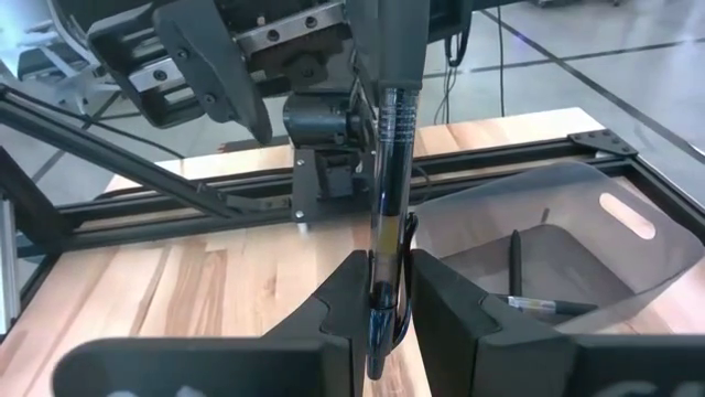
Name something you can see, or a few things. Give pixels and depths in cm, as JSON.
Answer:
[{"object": "black pen", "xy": [388, 175], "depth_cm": 9.6}, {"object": "grey bin", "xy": [573, 238], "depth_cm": 38.9}]

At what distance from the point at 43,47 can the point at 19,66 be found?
26.1 centimetres

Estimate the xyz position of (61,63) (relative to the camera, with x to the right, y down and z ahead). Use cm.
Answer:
(-263.8, -124.2, 318.0)

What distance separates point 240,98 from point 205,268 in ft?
0.95

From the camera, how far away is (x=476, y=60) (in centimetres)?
311.3

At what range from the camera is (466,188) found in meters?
0.45

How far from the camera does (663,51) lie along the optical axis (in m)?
2.86

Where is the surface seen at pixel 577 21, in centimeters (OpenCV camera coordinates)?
(227.3, -182.6, 358.8)

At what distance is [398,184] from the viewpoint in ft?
0.32

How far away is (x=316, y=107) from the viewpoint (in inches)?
13.85

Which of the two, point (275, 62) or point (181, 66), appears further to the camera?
point (275, 62)

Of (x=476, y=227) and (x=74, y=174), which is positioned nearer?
(x=476, y=227)

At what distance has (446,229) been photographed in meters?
0.38

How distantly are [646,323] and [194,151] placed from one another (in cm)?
252.8

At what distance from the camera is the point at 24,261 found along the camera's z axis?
0.42 metres

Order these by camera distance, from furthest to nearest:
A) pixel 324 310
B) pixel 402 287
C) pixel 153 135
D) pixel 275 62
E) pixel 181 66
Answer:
1. pixel 153 135
2. pixel 275 62
3. pixel 181 66
4. pixel 402 287
5. pixel 324 310

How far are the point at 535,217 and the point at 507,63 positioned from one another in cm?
305.1

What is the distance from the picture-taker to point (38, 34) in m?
3.23
